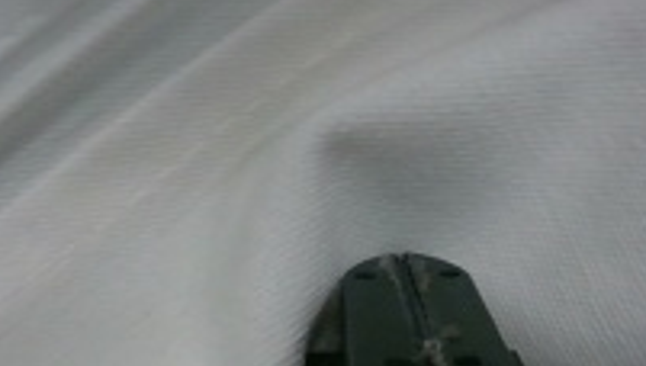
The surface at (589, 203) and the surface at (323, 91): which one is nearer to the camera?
That's the surface at (589, 203).
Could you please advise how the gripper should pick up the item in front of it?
Gently pinch a raised fold of the fabric and lift slowly so it doesn't snag or slip.
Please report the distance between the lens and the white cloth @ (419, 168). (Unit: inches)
It's about 4.4 inches away.
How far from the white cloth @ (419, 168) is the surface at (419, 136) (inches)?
Around 0.2 inches, point to point.
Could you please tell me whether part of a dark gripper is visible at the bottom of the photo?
Yes, it is.
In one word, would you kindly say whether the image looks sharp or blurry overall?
Blurry
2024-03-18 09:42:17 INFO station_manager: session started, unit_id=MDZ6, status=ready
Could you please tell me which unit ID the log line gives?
The unit ID is MDZ6.
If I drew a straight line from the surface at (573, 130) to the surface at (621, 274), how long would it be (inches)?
Best guess: 0.9 inches.
